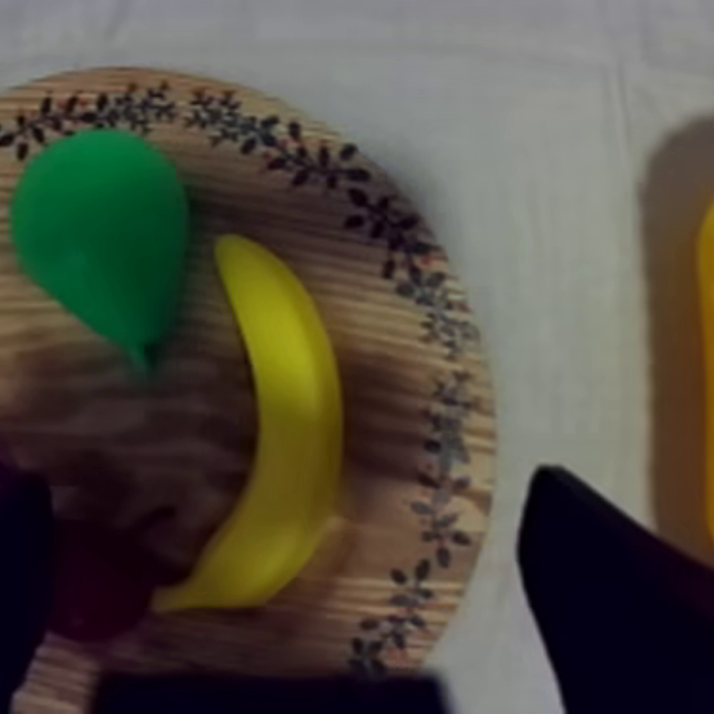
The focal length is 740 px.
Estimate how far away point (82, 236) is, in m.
0.229
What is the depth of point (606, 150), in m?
0.295
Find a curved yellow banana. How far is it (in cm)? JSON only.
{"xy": [259, 551], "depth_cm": 25.5}
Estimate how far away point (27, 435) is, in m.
0.282
